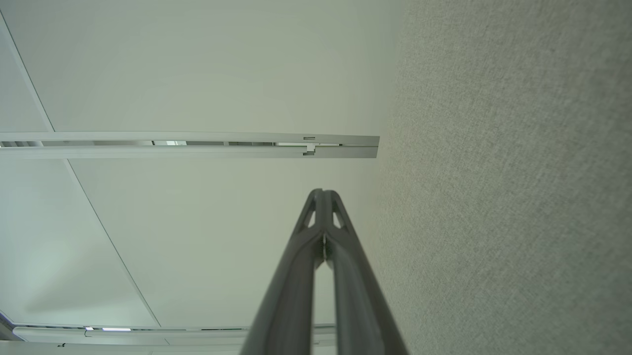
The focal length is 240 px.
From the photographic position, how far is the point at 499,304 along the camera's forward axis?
0.531 feet

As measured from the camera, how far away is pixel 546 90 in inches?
4.99

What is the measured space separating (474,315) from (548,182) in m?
0.121

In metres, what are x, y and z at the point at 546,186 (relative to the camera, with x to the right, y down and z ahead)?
(0.128, 0.006, 0.129)

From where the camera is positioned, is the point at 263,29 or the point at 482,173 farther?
the point at 263,29

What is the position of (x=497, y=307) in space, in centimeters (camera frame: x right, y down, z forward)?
(12.8, 9.2, 16.3)

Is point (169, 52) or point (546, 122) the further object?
point (169, 52)

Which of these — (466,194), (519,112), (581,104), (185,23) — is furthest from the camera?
(185,23)

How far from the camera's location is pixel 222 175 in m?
0.542

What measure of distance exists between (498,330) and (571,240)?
3.44 inches

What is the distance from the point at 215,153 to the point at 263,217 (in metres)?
0.192

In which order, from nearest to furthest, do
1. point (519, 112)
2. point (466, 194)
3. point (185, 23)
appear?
point (519, 112), point (466, 194), point (185, 23)

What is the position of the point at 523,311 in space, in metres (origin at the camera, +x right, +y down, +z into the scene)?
(0.129, 0.084, 0.143)

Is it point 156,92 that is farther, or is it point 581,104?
point 156,92

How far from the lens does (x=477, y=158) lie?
18.1 cm

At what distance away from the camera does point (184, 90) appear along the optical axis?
1.499 ft

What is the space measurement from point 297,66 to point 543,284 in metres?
0.462

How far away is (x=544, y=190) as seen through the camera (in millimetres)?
130

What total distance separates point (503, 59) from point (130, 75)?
56.5 centimetres

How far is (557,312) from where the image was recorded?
0.123m

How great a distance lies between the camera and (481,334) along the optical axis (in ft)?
0.586

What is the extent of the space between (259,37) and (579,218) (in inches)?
19.13

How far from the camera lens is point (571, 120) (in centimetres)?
11.5
